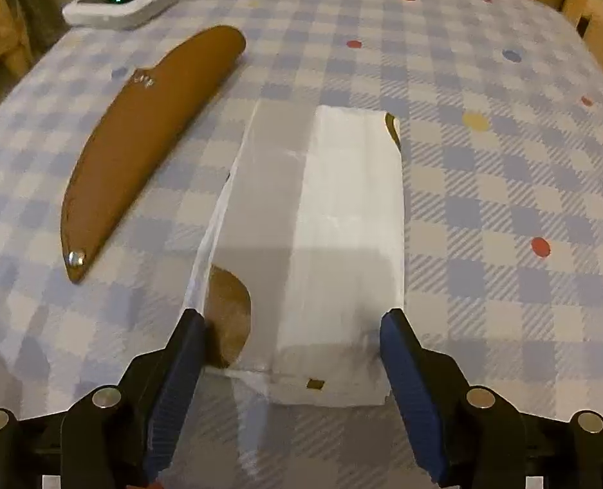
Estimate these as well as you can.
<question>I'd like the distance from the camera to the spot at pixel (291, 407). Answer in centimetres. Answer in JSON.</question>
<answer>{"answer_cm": 11.6}</answer>
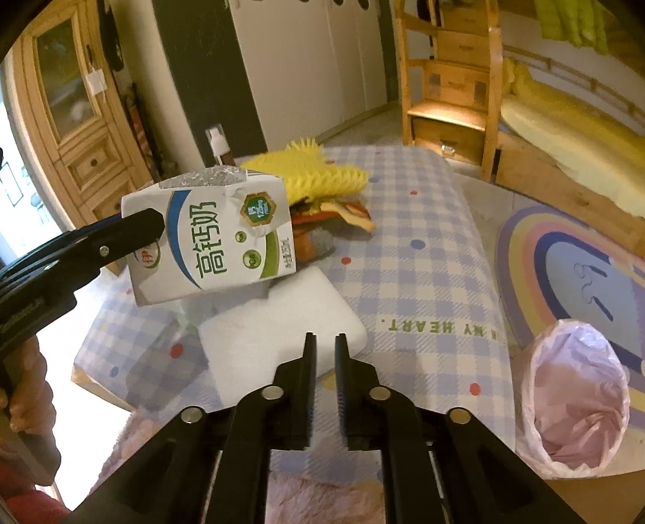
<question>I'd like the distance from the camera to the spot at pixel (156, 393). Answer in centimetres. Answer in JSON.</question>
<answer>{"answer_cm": 16.5}</answer>
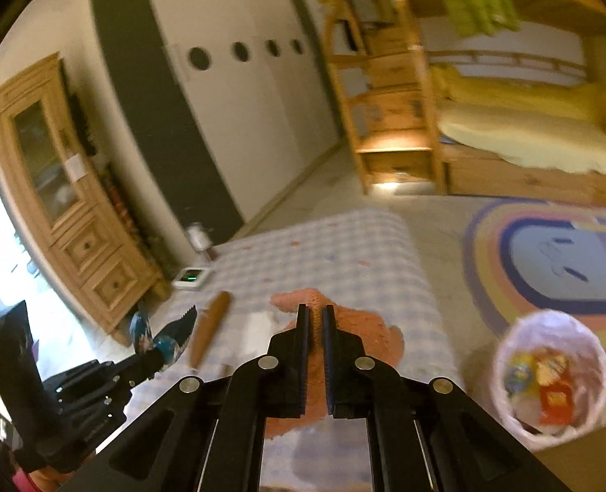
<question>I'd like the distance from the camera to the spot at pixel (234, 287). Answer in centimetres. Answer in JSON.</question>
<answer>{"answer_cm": 44.1}</answer>
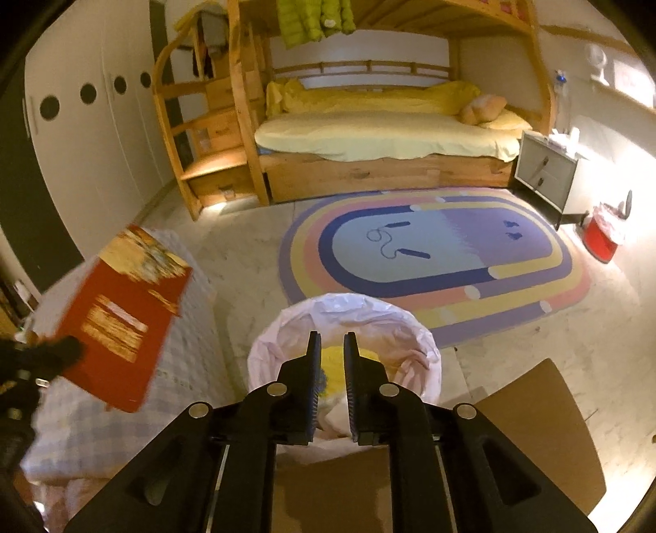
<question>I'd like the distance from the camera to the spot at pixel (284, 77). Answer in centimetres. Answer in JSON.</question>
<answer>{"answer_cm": 180.8}</answer>
